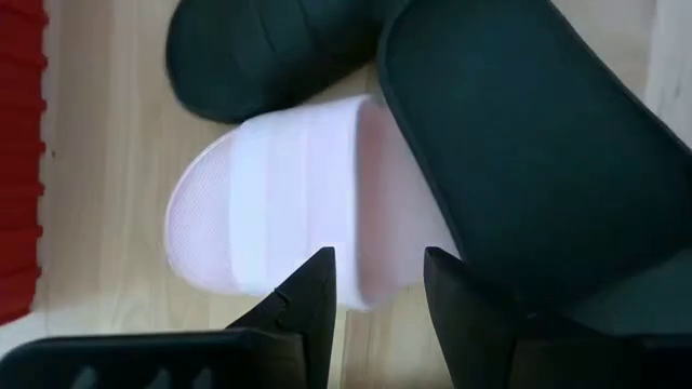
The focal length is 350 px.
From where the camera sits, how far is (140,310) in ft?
0.805

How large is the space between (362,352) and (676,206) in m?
0.163

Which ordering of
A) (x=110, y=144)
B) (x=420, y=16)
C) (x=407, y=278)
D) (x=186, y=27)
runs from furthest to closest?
(x=110, y=144) > (x=186, y=27) > (x=407, y=278) > (x=420, y=16)

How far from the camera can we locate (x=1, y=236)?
23.8 cm

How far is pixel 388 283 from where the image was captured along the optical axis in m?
0.161

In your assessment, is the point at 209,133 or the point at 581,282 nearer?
the point at 581,282

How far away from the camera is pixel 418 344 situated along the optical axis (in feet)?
0.652

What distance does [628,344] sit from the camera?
1.50 inches

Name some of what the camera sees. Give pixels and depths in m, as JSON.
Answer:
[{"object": "black slide", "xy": [519, 141], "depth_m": 0.136}, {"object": "pink slide", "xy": [280, 205], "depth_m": 0.162}]

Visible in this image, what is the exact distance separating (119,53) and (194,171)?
0.124m

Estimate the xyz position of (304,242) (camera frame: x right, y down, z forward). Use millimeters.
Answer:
(-20, 20, 156)

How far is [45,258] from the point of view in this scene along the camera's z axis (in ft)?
0.869

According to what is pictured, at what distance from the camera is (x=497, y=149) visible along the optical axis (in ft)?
0.453

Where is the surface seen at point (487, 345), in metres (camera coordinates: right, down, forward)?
(0.027, 0.029, 0.068)

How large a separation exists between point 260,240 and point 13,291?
0.730 ft

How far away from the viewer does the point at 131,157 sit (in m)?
0.244

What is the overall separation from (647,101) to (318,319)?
7.68 inches

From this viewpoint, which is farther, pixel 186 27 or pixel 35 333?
pixel 35 333
